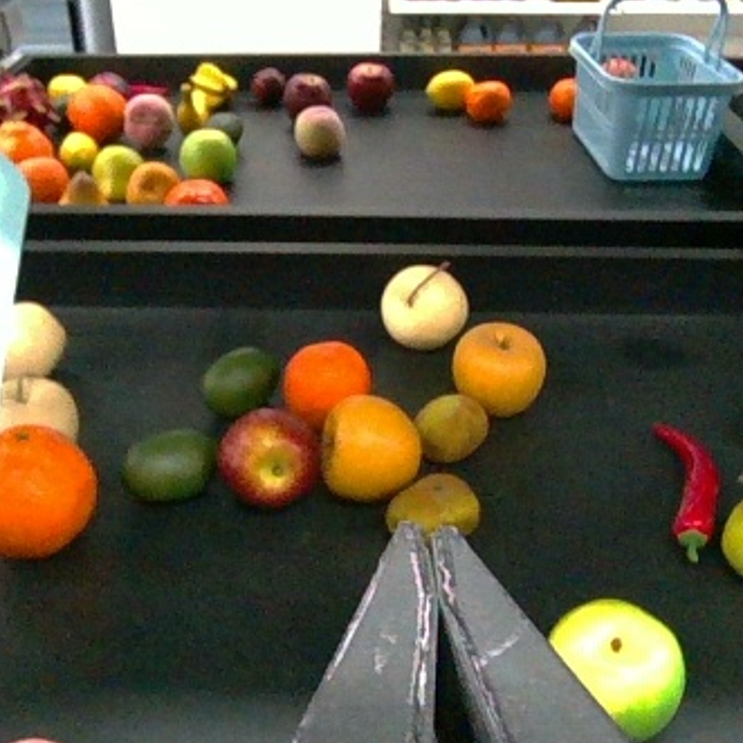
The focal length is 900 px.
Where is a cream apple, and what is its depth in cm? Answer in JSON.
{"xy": [425, 308], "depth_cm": 90.4}
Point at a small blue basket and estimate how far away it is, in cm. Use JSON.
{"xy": [658, 102], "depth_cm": 128.9}
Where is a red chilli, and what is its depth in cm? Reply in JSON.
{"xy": [694, 488], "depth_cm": 71.4}
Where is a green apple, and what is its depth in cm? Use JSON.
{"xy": [616, 665], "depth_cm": 52.4}
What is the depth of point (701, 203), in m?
1.274
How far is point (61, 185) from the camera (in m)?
1.210
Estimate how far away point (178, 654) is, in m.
0.602
